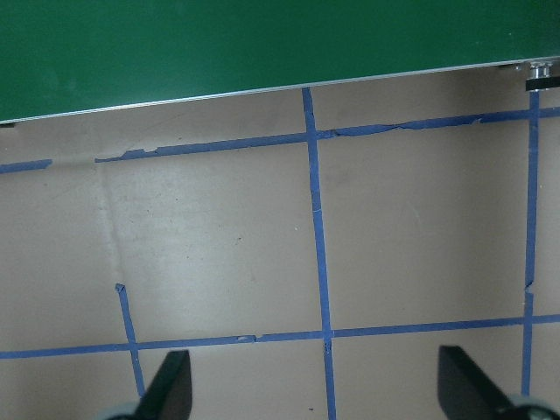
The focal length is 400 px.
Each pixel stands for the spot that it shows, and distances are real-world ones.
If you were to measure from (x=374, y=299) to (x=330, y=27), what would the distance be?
0.305m

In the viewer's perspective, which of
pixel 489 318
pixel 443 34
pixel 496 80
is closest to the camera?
pixel 443 34

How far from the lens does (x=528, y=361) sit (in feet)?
1.617

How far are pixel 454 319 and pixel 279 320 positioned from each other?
211 millimetres

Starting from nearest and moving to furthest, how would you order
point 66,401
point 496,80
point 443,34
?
point 443,34 → point 496,80 → point 66,401

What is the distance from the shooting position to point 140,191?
18.55 inches

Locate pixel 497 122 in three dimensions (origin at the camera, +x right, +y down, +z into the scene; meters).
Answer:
(0.230, -0.093, 0.435)

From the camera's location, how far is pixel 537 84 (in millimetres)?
386

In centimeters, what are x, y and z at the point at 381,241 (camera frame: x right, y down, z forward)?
(11.3, 3.8, 47.0)

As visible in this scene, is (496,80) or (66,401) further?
(66,401)

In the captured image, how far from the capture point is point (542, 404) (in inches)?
19.80

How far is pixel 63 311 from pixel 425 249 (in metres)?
0.452

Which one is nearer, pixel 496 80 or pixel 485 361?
pixel 496 80

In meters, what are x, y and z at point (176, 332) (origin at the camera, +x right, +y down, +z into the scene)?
(-0.135, 0.154, 0.508)

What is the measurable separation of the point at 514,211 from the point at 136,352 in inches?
19.16

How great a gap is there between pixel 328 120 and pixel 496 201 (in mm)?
210

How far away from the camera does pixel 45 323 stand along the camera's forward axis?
1.687 ft

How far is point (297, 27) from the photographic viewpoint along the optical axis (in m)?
0.360

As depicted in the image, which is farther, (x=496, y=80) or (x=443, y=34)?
(x=496, y=80)

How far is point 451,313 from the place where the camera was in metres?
0.484

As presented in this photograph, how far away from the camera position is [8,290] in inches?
19.96

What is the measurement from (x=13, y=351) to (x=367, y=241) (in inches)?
18.77

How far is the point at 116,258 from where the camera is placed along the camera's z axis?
491 millimetres
